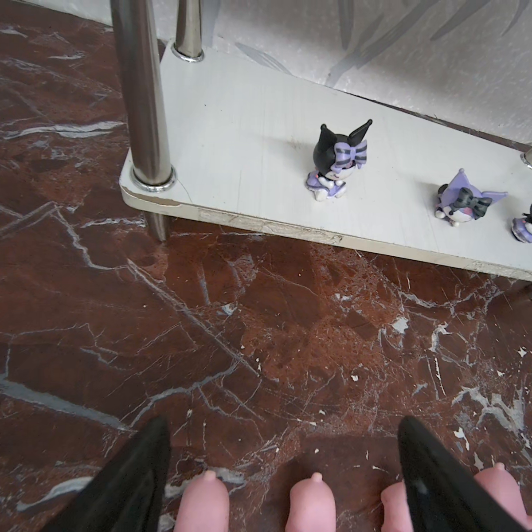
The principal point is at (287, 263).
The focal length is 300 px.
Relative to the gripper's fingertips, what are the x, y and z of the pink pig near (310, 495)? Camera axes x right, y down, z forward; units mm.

(16, 87, 96)

